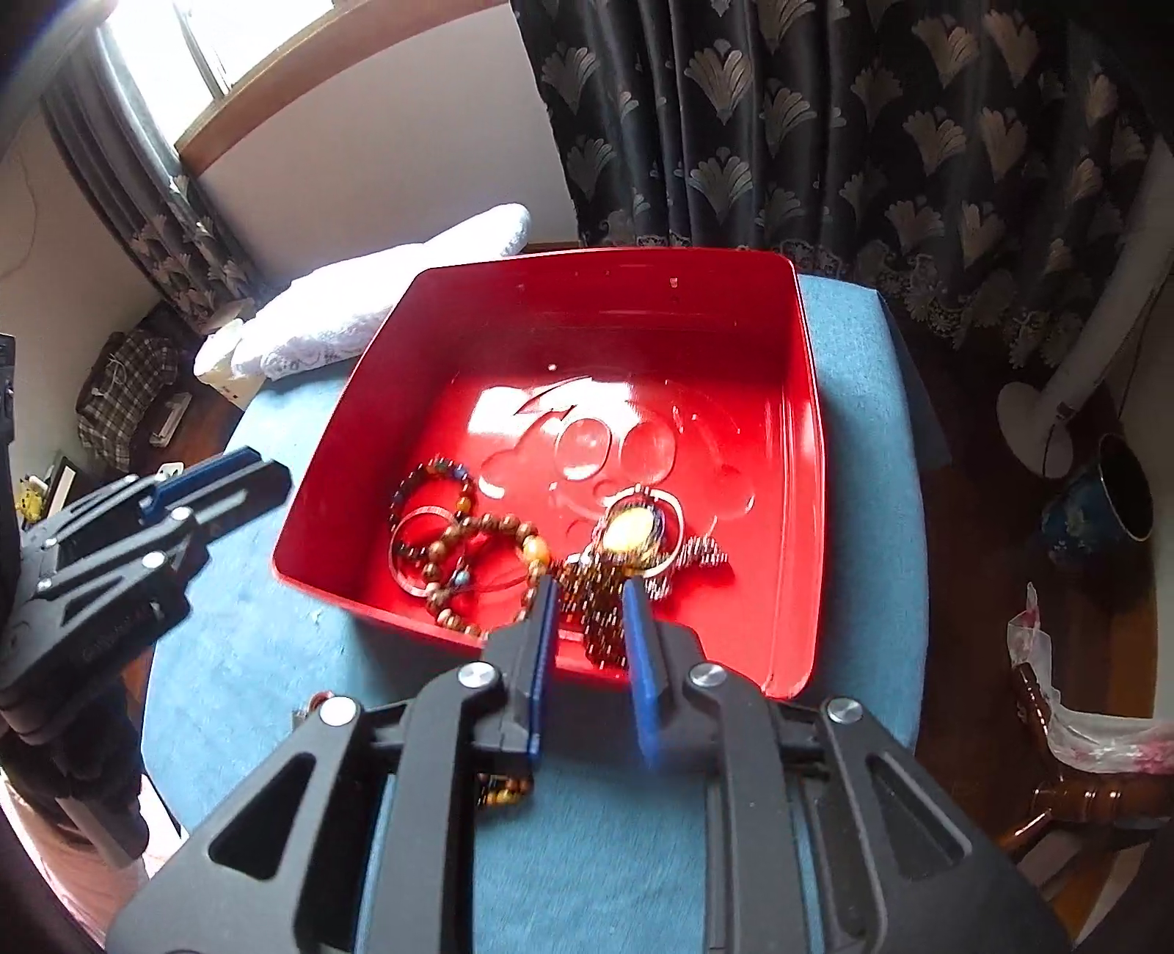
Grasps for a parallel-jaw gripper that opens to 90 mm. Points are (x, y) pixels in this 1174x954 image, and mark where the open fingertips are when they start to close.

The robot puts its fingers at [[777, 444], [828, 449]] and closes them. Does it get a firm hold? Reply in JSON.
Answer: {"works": true}

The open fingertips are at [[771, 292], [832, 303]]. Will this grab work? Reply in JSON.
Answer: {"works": false, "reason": "finger_hits_object"}

